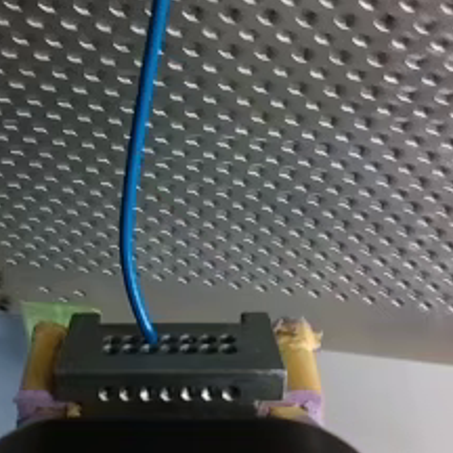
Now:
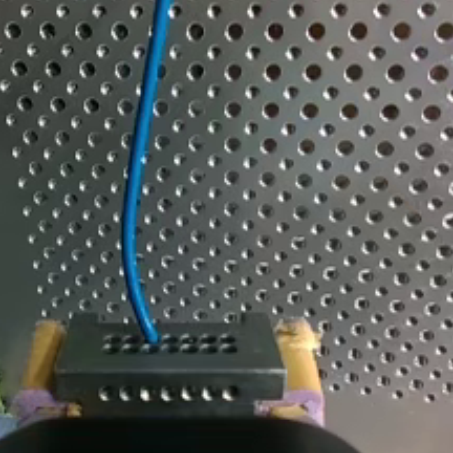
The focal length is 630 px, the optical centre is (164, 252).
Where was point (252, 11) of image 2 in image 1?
out of view
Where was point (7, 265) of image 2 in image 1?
out of view
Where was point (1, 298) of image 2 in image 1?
out of view
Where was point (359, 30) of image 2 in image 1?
out of view
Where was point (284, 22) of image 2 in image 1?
out of view
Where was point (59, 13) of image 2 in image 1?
out of view
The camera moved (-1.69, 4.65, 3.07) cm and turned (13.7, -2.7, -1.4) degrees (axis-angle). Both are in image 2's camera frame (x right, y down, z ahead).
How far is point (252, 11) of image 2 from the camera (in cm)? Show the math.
Match in image 1: out of view, so can't triangulate
Depth ≈ 31.2 cm
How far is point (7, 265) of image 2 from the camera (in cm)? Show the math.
Match in image 1: out of view, so can't triangulate
Depth ≈ 42.7 cm
